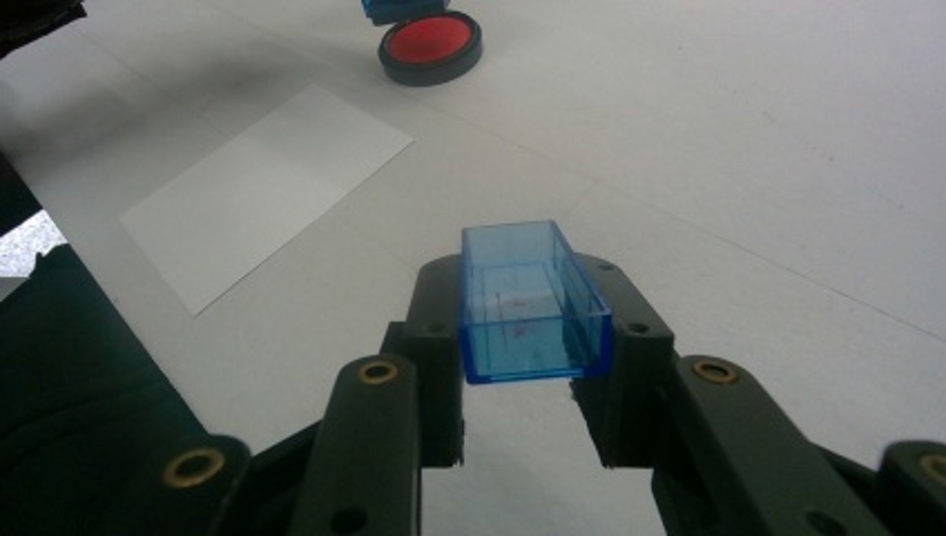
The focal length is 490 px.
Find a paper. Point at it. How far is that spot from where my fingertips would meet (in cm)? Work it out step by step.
Where the fingertips would meet: pixel (510, 304), depth: about 11.2 cm
Paper: pixel (217, 219), depth: about 26.7 cm
Forward = object depth - fingertip depth = 26.7 - 11.2 = 15.5 cm
Right of the fingertips: about -14.9 cm
Down from the fingertips: about -3.5 cm
Total distance = sqrt(forward^2 + right^2 + down^2) = sqrt(15.5^2 + (-14.9)^2 + (-3.5)^2) = 21.8 cm
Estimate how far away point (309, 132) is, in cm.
29.9
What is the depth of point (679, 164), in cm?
23.5
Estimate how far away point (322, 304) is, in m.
0.222
